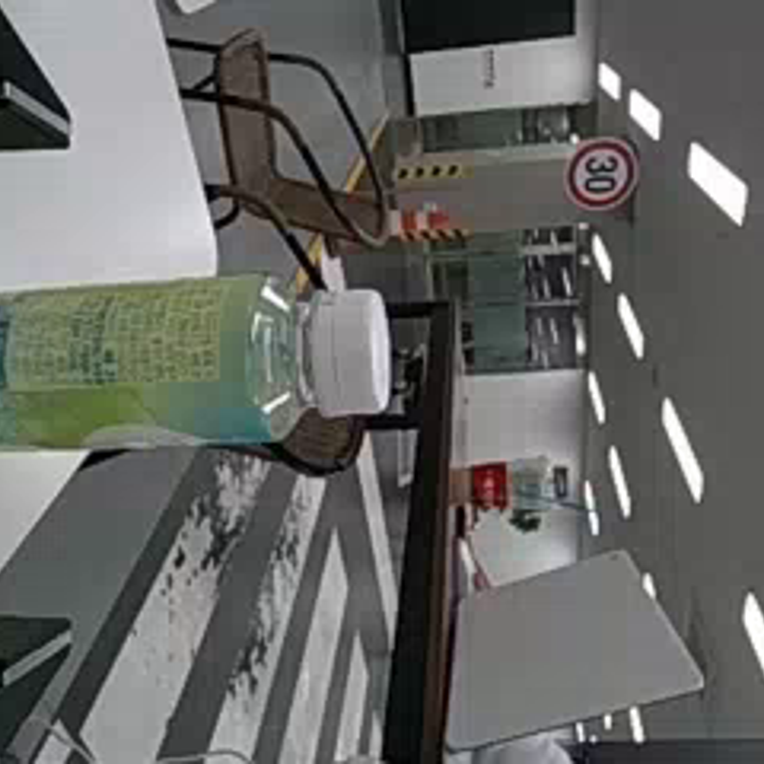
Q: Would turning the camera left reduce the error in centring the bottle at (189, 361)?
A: yes
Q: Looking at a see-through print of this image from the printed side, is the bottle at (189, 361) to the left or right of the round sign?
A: left
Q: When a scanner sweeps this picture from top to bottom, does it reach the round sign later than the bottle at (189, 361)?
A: no
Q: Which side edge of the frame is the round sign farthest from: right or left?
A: left
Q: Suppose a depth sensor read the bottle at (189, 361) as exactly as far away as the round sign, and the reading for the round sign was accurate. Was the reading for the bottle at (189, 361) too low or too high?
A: too high
